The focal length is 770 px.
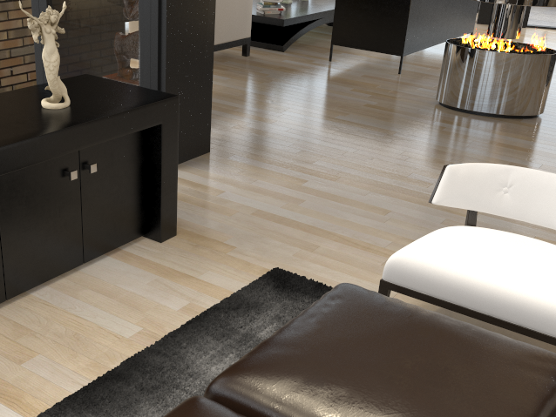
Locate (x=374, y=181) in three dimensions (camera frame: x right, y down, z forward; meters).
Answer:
(0.61, -0.17, 4.99)

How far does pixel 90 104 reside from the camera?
11.4 feet

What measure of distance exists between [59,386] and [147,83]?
2.45 metres

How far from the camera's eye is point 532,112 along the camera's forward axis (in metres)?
6.62

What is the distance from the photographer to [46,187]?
324 centimetres

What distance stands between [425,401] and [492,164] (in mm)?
1527

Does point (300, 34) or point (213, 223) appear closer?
point (213, 223)

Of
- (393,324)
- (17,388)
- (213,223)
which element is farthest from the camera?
(213,223)

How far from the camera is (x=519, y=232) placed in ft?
14.4

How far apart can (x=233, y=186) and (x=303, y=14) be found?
4.64m

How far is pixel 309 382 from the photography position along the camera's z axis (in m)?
2.07

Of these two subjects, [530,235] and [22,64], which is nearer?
[22,64]

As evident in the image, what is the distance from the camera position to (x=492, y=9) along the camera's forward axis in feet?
21.5

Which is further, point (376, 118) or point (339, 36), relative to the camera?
point (339, 36)

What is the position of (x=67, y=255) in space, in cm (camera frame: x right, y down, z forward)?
(-96, 21, 345)

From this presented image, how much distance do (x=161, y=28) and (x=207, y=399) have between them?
10.1 ft

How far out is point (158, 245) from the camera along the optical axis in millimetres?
3874

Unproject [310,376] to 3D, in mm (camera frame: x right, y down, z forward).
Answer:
(90, 461, 2093)

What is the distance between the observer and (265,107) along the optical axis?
21.2 ft

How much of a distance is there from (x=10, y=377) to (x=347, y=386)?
4.47 ft

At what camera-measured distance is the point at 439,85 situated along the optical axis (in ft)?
22.5

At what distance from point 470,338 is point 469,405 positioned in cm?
35

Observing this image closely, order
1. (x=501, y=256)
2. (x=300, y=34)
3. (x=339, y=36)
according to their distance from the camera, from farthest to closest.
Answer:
(x=300, y=34)
(x=339, y=36)
(x=501, y=256)
